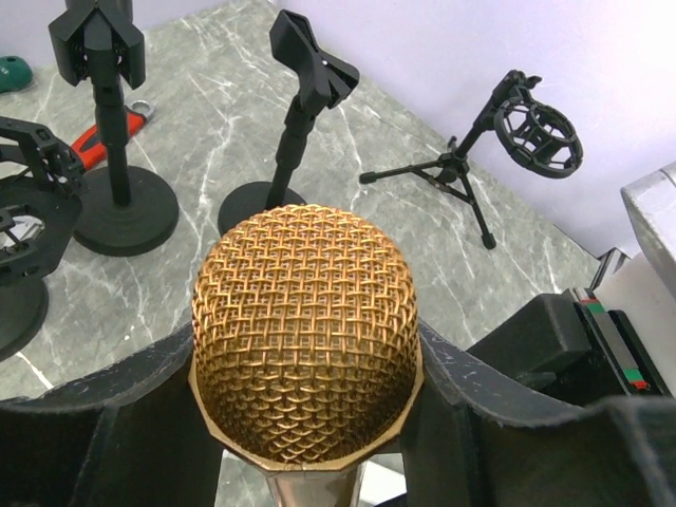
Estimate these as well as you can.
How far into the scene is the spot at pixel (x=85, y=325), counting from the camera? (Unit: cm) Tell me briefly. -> From the lens, the spot at pixel (x=85, y=325) is about 41.0cm away.
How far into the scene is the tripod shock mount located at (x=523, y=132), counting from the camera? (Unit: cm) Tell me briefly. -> From the lens, the tripod shock mount located at (x=523, y=132) is about 44.7cm away.
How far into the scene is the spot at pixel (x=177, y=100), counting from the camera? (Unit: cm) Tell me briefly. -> From the lens, the spot at pixel (x=177, y=100) is about 58.6cm away.
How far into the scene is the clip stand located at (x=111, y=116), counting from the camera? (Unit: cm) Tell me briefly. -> From the lens, the clip stand located at (x=111, y=116) is about 36.2cm away.
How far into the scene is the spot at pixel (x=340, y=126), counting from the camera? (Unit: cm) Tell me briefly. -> From the lens, the spot at pixel (x=340, y=126) is about 65.4cm away.
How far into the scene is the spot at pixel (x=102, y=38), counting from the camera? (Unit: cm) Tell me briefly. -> From the lens, the spot at pixel (x=102, y=38) is about 28.3cm away.
